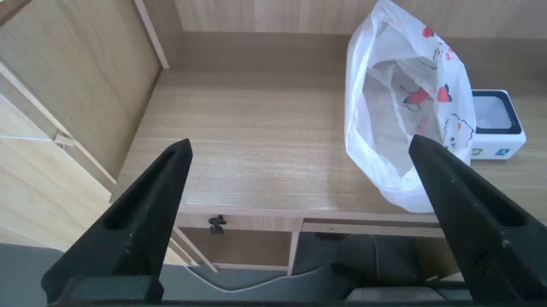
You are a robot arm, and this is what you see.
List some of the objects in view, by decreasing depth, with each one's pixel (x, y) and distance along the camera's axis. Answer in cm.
white plastic bag: [403, 81], 58.8 cm
white box: [499, 132], 46.3 cm

